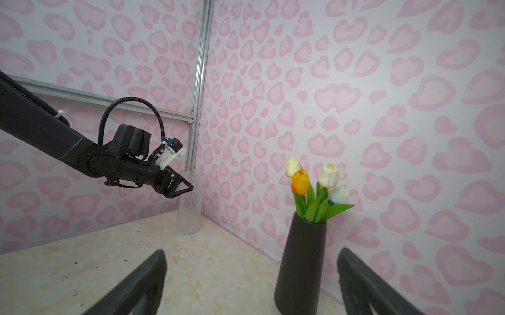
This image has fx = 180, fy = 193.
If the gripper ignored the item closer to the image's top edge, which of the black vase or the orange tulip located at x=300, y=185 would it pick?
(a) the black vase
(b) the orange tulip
a

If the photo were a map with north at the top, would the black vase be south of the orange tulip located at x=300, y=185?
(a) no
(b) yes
b

